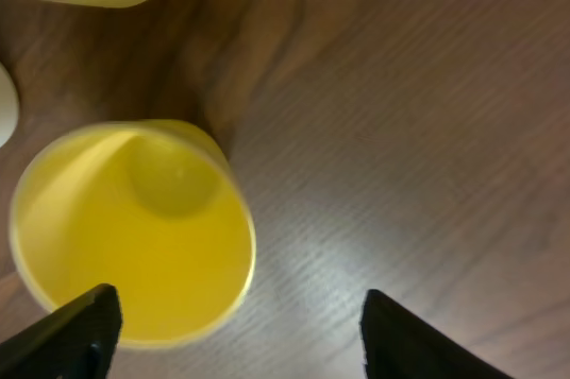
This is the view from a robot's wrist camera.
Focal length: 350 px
Query: Left of the end effector or right of it, where's the yellow cup at pixel (131, 221)?
(1) right
(2) left
Result: (2)
Query: How far must the jaws travel forward to reach the level of the yellow cup at pixel (131, 221)?
(1) 26.0 centimeters
(2) 45.9 centimeters
(3) 14.8 centimeters
(4) 8.4 centimeters
Result: (4)
